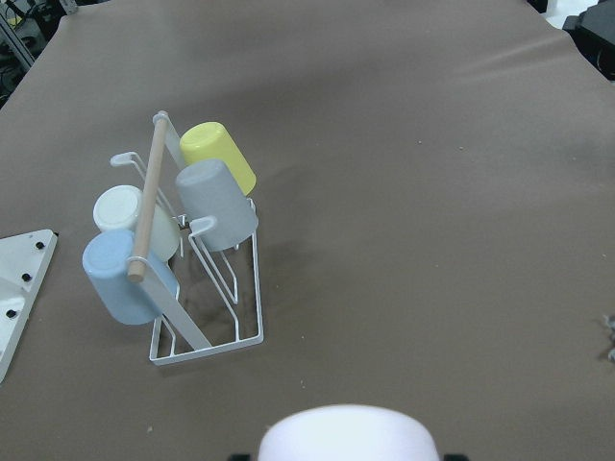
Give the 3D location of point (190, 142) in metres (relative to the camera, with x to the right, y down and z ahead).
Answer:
(-0.134, -0.099, 0.506)

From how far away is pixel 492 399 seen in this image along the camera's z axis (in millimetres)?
412

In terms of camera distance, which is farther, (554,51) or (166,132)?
(554,51)

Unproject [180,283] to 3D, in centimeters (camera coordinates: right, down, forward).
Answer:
(-16.9, 7.2, 58.6)

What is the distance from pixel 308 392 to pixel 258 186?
333 mm

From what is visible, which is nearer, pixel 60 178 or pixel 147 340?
pixel 147 340

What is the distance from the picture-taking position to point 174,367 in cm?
50.4

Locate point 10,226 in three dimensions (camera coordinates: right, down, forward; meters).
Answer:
(-0.504, -0.005, 0.748)

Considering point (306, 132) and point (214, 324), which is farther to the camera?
point (306, 132)

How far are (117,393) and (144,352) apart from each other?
51mm

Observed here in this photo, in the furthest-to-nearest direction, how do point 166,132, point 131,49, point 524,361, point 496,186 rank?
point 131,49 → point 496,186 → point 166,132 → point 524,361

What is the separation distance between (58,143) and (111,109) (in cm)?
12.8

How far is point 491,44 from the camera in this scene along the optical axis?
0.801 m

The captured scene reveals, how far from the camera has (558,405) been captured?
1.301ft

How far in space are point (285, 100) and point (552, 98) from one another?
17.29 inches

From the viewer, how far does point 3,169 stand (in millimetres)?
877

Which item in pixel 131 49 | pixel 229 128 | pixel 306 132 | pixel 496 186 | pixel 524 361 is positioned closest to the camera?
pixel 524 361

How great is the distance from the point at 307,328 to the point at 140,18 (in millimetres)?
1149

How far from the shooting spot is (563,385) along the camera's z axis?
407 mm

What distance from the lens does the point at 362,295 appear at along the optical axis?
1.686ft

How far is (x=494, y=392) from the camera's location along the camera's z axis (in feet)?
1.363

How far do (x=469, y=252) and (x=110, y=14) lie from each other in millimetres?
1324

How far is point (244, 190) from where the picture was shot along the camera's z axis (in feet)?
1.764
